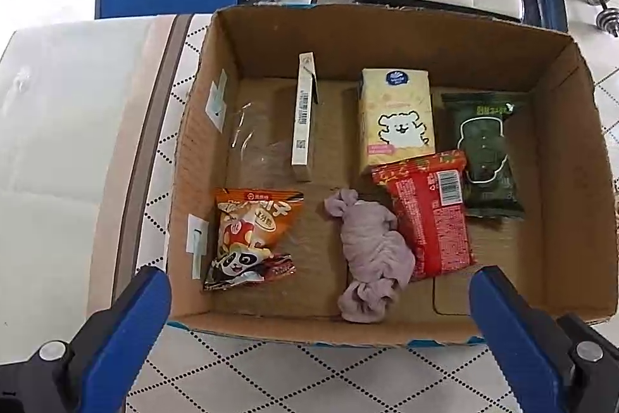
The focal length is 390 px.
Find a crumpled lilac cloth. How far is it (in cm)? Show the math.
Pixel: (369, 256)
Endpoints: (344, 258), (410, 249)
Apparent size = √((410 - 344)² + (258 - 249)²) = 67 px
Real size ≈ 5.6 cm
Distance = focal length × real size / apparent size = 390 × 5.6 / 67 = 32.6 cm
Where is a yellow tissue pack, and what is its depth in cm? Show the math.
Pixel: (398, 117)
Endpoints: (359, 119), (432, 116)
Apparent size = √((432 - 359)² + (119 - 116)²) = 73 px
Real size ≈ 6.8 cm
Distance = focal length × real size / apparent size = 390 × 6.8 / 73 = 36.3 cm
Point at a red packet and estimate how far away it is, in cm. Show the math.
Pixel: (433, 215)
Endpoints: (416, 157), (441, 274)
Apparent size = √((441 - 416)² + (274 - 157)²) = 120 px
Real size ≈ 10.6 cm
Distance = focal length × real size / apparent size = 390 × 10.6 / 120 = 34.5 cm
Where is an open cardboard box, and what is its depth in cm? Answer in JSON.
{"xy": [578, 171], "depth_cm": 29.9}
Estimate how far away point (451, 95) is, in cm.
36.8
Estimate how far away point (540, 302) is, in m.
0.325
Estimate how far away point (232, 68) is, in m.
0.372
